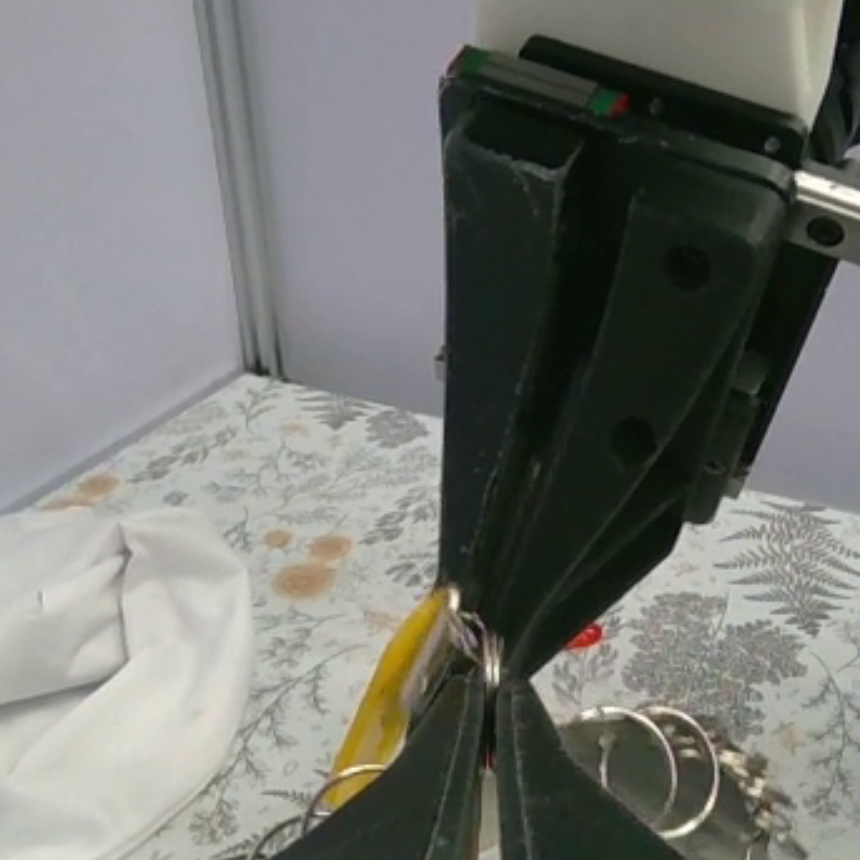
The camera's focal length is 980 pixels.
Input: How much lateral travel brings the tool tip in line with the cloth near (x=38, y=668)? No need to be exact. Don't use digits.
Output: Left: two hundred forty-four millimetres
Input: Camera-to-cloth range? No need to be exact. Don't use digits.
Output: Five hundred eleven millimetres
